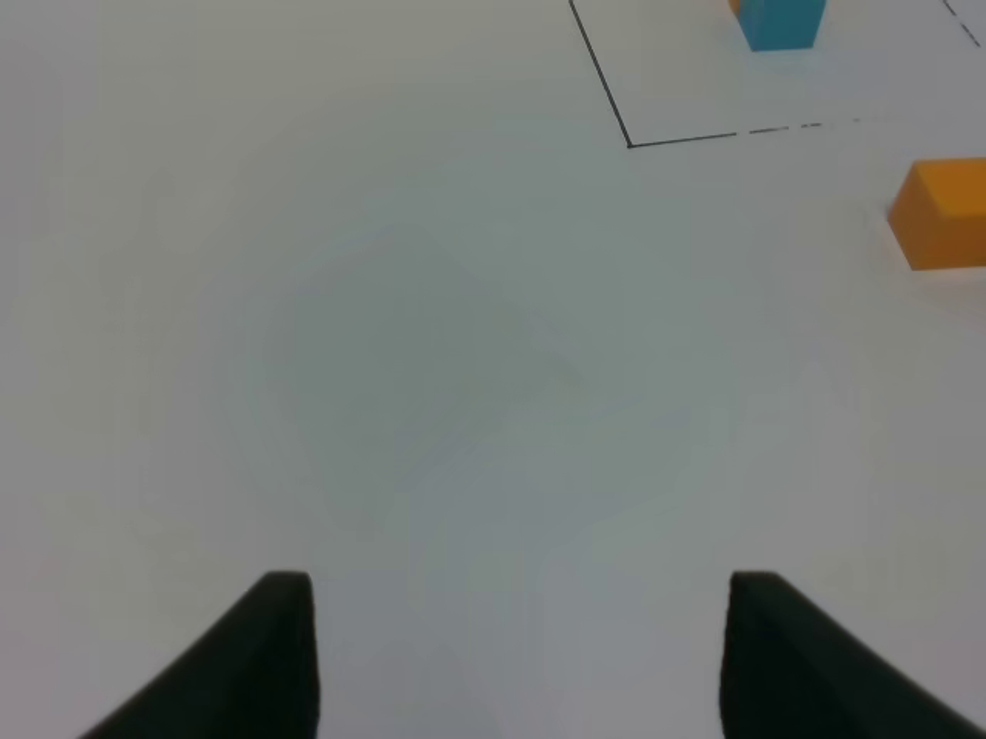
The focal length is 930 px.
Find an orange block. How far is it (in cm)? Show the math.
Pixel: (942, 214)
Opposite edges: (937, 160), (937, 268)
Size in pixels = 268 - 160 = 108 px
Real size ≈ 4.3 cm
Distance from the camera = focal length × real size / size in pixels = 930 × 4.3 / 108 = 37.0 cm
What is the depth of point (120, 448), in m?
0.33
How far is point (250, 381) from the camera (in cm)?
34.6
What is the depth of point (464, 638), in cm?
28.1
